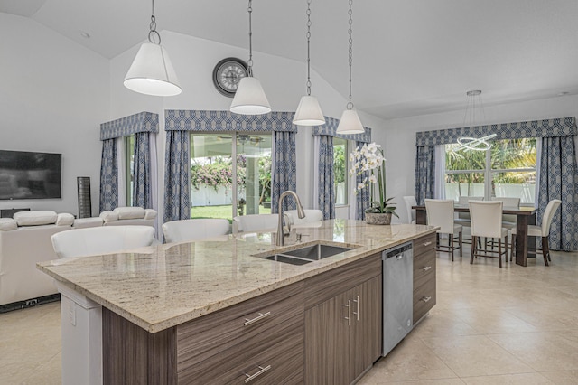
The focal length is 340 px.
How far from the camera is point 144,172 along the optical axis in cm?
523

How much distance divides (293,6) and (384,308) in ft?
12.5

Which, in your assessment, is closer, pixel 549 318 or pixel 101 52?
pixel 549 318

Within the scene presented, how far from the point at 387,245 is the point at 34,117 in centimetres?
627

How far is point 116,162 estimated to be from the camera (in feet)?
20.0

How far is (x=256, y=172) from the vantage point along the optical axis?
5652mm

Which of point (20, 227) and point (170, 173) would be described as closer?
point (20, 227)

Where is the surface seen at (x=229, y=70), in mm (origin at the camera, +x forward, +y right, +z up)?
(5332, -927, 1918)

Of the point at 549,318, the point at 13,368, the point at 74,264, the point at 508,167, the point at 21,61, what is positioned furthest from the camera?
the point at 508,167

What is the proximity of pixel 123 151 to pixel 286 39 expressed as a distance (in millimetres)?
3467

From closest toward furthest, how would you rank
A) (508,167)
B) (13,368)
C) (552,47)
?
(13,368) → (552,47) → (508,167)

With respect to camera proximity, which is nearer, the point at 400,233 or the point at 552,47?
the point at 400,233

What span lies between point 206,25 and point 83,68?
2.91 m

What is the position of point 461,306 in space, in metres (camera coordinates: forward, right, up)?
(3.38, 1.72, -1.14)

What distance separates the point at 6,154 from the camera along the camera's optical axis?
18.0 ft

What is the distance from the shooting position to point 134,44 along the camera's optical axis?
18.8 feet

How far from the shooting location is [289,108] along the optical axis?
5527 millimetres

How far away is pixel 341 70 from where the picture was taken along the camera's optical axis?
565 cm

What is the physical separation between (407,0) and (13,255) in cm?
493

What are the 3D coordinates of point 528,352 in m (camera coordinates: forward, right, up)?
(2.48, 1.75, -1.17)

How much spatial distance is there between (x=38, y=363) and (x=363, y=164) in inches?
113

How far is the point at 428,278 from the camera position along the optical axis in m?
2.93

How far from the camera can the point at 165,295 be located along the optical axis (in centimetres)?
118
